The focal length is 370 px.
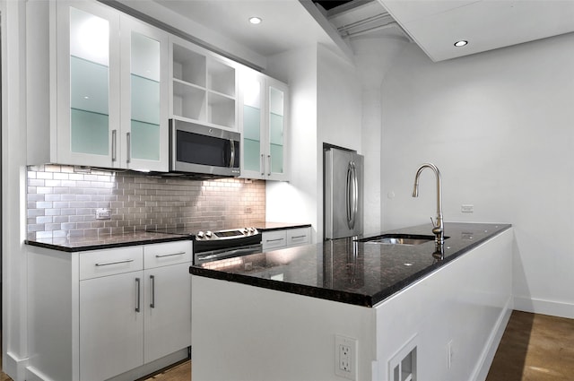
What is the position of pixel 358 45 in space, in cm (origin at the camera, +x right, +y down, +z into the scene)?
(92, -188, 482)

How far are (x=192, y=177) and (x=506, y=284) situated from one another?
3327mm

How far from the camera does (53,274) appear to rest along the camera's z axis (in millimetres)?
2238

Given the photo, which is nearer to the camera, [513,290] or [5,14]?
[5,14]

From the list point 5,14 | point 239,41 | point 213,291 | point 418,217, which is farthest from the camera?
point 418,217

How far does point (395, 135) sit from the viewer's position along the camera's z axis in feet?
16.4

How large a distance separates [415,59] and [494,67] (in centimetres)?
94

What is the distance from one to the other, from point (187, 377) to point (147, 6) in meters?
2.95

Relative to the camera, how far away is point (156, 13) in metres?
3.24

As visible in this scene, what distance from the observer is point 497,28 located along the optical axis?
3605mm

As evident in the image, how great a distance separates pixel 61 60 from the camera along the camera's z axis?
2.35m

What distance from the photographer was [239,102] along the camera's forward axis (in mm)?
3711

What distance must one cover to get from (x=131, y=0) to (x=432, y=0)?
2477mm

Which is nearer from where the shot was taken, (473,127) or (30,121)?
(30,121)

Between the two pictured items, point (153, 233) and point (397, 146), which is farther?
point (397, 146)

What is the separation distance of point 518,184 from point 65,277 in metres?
4.39

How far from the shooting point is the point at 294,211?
4324mm

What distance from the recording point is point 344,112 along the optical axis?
4.77m

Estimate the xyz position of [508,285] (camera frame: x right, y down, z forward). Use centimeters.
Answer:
(236, 101, 396)

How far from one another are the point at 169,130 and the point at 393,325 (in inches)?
96.2

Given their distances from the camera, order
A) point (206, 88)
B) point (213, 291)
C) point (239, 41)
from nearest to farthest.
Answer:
point (213, 291), point (206, 88), point (239, 41)

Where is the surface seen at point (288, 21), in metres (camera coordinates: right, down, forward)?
(0.01, -1.64, 3.59)

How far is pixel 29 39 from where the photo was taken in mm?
2453
